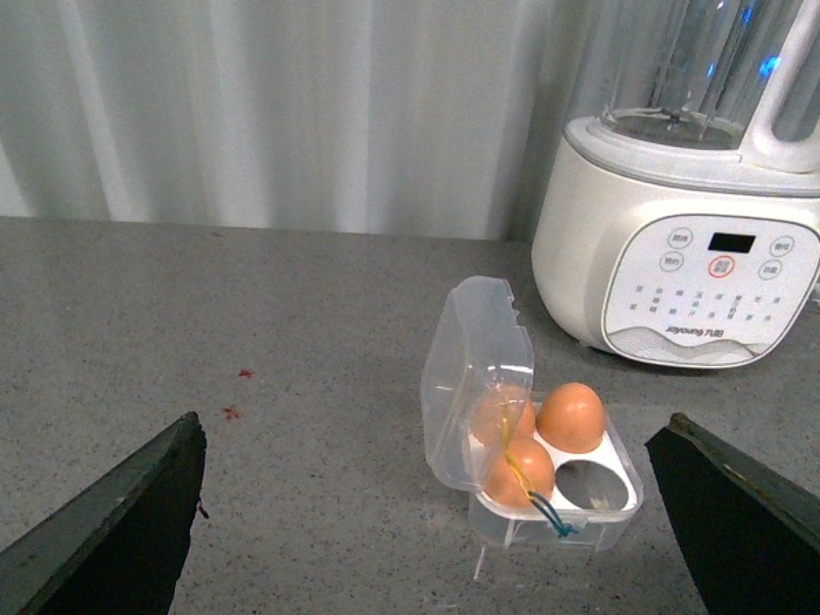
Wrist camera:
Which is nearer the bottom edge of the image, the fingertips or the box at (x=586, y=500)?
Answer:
the box at (x=586, y=500)
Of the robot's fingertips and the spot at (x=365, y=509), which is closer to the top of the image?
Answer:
the robot's fingertips
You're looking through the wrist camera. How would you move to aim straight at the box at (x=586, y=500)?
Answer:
right 10.5 centimeters, down 16.7 centimeters
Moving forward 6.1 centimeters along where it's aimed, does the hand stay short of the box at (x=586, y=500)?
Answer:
yes
